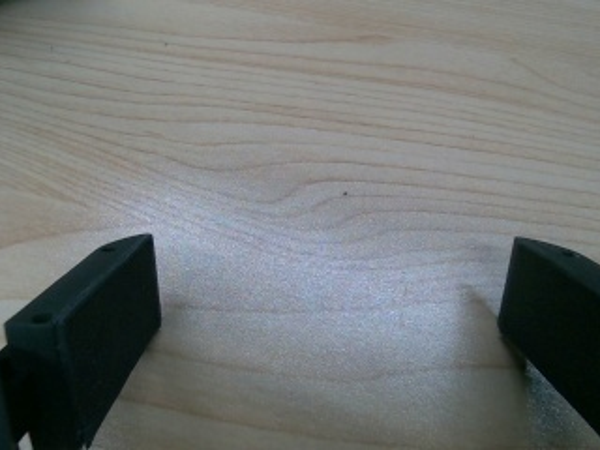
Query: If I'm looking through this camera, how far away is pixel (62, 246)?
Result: About 13.0 centimetres.
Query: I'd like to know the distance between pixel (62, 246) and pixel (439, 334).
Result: About 12.1 centimetres.
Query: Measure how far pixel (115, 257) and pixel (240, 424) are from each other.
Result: About 5.9 centimetres.
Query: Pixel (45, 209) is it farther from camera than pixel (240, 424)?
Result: Yes.
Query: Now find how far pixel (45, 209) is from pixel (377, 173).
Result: About 11.6 centimetres.
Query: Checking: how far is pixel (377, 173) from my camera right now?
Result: About 14.9 centimetres.
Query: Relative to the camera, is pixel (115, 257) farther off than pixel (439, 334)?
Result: No.
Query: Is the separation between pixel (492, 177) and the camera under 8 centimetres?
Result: No.
